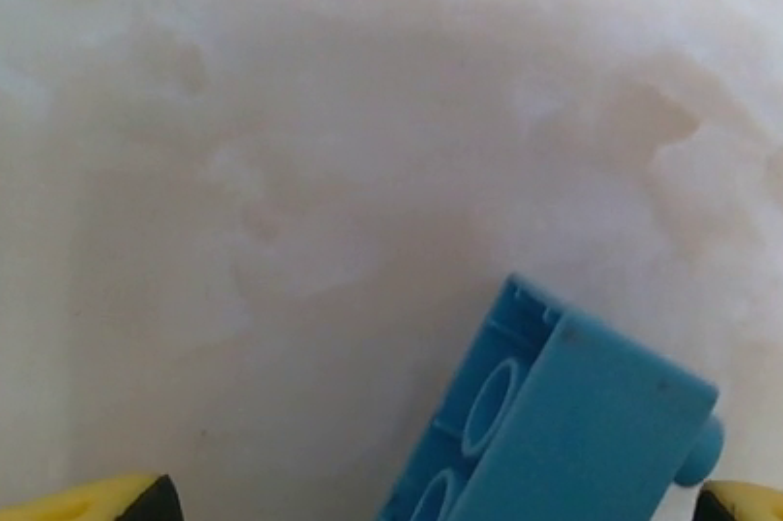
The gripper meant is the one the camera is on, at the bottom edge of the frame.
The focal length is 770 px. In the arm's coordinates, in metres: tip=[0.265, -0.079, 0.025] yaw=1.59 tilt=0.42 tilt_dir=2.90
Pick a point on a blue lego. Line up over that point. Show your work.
Blue lego: pixel (520, 514)
Going straight down, the gripper lands at: (433, 514)
Gap right in the image ≈ 0.006 m
Gap up in the image ≈ 0.007 m
Image right, in the arm's axes = (cos(yaw), sin(yaw)) = (cos(1.59), sin(1.59)) = (-0.019, 1.000)
Image up, in the arm's axes = (-sin(yaw), cos(yaw)) = (-1.000, -0.019)
Move = gap right · image right + gap up · image up = 0.006 · (-0.019, 1.000) + 0.007 · (-1.000, -0.019) = (-0.007, 0.006) m
New position = tip + move = (0.265, -0.079) + (-0.007, 0.006) = (0.258, -0.073) m
Distance to move = √((-0.007)² + 0.006²) = 0.009 m
Lined up before moving (within 0.02 m)? 0.009 < 0.02, so yes
